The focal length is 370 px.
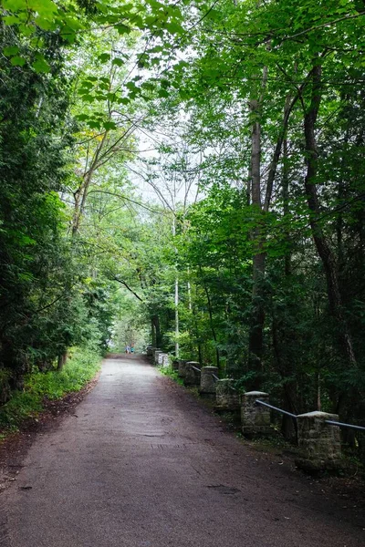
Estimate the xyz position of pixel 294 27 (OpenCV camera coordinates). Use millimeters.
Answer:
(1695, -3728, 5668)

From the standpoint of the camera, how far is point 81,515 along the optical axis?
3.89 m

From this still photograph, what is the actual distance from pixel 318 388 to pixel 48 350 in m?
7.91

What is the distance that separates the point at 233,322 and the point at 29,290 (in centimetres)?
577

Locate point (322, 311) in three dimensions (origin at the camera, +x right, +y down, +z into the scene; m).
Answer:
(3.50, 0.95, 9.35)

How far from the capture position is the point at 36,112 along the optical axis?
8.34 meters

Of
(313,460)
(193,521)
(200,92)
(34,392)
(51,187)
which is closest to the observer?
(193,521)

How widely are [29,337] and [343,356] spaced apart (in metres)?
6.82

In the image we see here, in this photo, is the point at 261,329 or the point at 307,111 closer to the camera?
the point at 307,111

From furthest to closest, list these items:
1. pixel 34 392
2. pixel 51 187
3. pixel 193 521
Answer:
1. pixel 34 392
2. pixel 51 187
3. pixel 193 521

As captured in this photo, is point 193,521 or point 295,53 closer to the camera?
point 193,521

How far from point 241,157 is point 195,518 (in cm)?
1210

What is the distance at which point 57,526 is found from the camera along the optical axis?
367cm

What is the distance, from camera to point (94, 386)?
15.4m

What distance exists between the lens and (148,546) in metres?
3.32

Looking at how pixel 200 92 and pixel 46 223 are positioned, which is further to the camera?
pixel 46 223

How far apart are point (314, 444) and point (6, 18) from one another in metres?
6.49

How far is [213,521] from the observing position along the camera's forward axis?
3.86 m

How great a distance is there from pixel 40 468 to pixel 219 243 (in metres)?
7.76

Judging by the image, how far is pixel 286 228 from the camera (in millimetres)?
7043

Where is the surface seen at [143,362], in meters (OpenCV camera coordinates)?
(-3.16, 7.24, 30.44)

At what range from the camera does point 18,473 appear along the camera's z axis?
5270 mm

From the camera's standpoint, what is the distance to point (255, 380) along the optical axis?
9688 millimetres
